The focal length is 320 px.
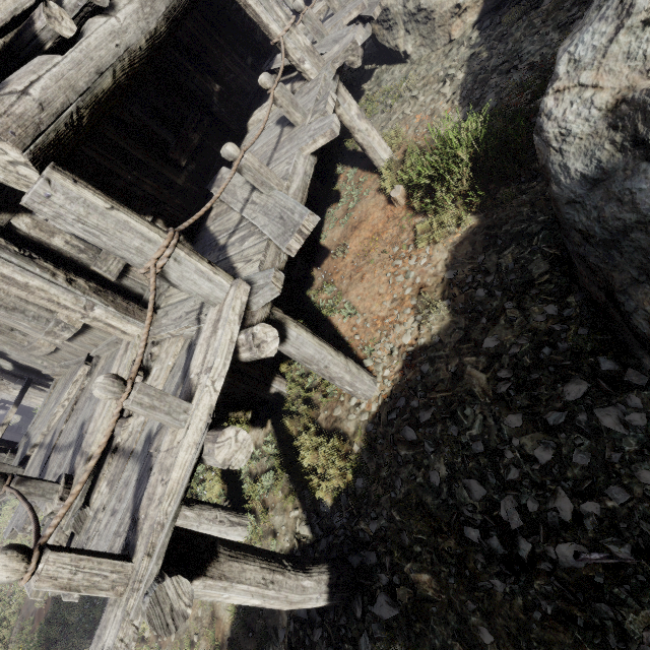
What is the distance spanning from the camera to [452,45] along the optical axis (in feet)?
23.0

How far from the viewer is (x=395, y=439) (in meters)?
4.15

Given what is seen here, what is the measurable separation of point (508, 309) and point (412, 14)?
7.38 m

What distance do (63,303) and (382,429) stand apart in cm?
431

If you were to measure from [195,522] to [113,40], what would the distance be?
18.8 feet

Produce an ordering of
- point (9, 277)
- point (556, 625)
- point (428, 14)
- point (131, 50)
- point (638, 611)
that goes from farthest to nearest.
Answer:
point (428, 14)
point (9, 277)
point (131, 50)
point (556, 625)
point (638, 611)

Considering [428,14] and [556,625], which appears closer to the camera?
[556,625]

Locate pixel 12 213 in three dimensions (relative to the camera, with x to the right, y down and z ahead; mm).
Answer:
(-3817, -1359, 3973)

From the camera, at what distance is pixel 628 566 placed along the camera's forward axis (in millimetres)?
2418

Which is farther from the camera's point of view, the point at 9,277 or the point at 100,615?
the point at 100,615

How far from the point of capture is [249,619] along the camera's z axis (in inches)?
178

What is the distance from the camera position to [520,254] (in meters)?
4.02

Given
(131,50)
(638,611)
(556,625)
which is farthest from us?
(131,50)

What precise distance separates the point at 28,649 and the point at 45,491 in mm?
8407

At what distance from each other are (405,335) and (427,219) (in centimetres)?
209

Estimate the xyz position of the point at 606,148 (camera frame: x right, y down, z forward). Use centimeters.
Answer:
(216, -135, 249)

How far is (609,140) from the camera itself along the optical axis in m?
2.46

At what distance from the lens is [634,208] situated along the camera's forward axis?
94.7 inches

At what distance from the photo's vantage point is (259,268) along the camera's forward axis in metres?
3.49

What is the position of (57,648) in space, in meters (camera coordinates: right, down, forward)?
(-6.56, 7.93, 7.97)

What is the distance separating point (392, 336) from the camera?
4879mm

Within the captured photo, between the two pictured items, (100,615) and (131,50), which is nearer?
(131,50)

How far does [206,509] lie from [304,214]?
4446mm
